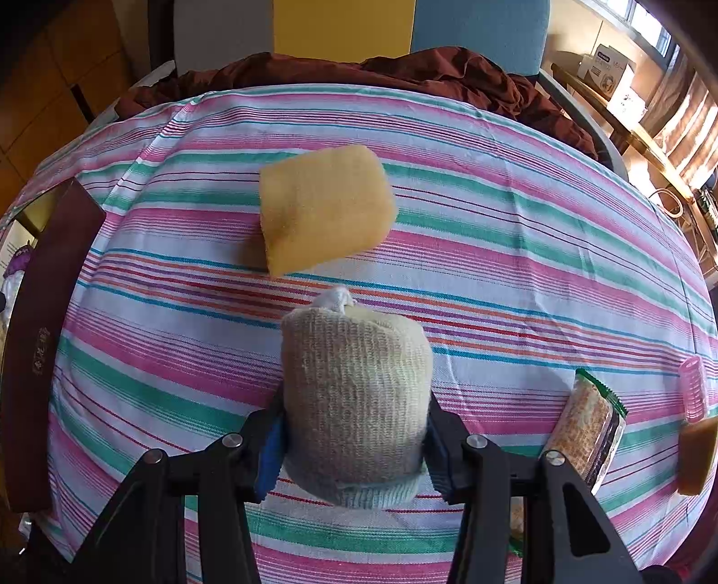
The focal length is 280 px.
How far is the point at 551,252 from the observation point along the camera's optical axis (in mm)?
167

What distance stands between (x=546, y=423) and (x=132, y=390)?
0.755 ft

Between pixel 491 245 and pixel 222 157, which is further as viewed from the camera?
pixel 222 157

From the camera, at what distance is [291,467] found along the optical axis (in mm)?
83

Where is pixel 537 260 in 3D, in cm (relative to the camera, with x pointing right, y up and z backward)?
(12.3, 2.4, -16.2)

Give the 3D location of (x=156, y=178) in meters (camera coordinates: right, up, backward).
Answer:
(-0.175, 0.103, -0.181)

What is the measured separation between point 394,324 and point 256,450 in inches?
2.28

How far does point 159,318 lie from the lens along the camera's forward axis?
128 mm

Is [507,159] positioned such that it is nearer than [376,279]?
No

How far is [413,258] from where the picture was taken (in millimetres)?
154

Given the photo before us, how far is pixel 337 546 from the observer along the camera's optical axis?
0.279 feet

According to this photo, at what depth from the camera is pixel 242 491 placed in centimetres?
5.5

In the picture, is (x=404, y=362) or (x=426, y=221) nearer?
(x=404, y=362)

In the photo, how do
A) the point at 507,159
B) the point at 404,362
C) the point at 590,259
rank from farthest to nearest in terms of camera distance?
the point at 507,159
the point at 590,259
the point at 404,362

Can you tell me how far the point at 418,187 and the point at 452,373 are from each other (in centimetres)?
12.3

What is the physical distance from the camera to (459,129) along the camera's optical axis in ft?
0.725

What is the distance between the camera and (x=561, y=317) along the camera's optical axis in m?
0.143

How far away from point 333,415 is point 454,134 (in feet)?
0.815

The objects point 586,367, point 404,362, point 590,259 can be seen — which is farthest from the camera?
point 590,259

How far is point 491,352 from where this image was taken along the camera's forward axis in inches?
5.22

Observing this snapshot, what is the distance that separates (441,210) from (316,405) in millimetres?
145

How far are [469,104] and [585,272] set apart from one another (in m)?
0.231

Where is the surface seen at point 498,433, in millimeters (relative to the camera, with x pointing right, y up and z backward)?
(71, -69, -114)
